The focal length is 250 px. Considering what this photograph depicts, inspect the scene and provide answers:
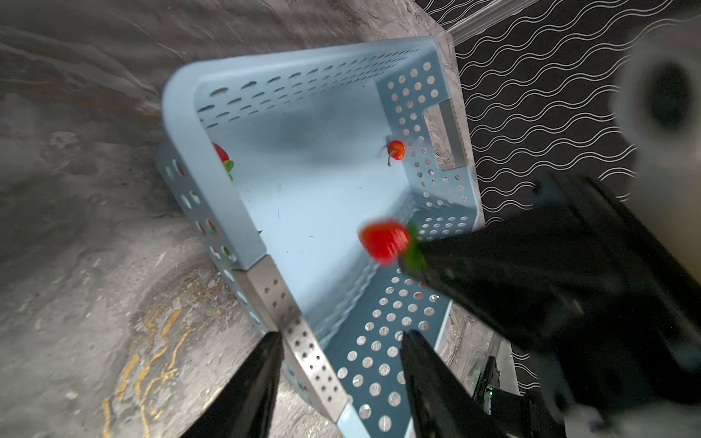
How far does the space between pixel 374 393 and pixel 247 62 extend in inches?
7.91

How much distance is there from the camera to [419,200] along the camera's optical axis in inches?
14.38

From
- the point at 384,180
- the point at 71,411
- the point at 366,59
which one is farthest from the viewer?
the point at 384,180

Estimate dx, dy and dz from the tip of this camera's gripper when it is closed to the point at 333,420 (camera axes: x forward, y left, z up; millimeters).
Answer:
(15, 6, -39)

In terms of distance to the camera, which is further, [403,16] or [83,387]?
[403,16]

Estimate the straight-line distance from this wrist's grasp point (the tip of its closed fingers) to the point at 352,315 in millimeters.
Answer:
153

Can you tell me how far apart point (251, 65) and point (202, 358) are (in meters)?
0.15

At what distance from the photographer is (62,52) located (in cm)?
11.6

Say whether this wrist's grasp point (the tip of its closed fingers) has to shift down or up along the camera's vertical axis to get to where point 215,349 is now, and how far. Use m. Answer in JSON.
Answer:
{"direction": "down", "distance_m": 0.032}

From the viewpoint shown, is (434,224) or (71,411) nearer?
(71,411)

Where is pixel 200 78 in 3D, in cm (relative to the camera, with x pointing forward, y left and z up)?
(8.2, 4.8, 4.1)

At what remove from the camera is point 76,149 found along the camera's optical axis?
11.6 cm

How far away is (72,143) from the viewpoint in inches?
4.55

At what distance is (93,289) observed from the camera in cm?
11.6

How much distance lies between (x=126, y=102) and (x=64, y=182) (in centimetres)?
4.8

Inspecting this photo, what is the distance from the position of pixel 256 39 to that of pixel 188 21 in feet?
0.16

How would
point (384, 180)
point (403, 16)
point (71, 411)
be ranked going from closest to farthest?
point (71, 411) → point (384, 180) → point (403, 16)

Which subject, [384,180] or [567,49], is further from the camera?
[567,49]

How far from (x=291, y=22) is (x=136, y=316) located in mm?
241

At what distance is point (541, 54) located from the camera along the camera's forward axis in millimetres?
584

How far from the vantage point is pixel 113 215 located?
0.12m

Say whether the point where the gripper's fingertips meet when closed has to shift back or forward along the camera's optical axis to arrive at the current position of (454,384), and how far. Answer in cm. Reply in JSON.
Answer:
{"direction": "back", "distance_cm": 2.6}

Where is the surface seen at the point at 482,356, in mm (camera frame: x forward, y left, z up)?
(536, -301, -304)

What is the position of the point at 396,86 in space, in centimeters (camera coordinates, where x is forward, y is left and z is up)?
(30.7, -6.4, 14.4)

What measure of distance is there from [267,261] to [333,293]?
148 mm

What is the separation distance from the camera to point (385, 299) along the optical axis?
244 millimetres

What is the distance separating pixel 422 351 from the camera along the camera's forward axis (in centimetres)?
8.4
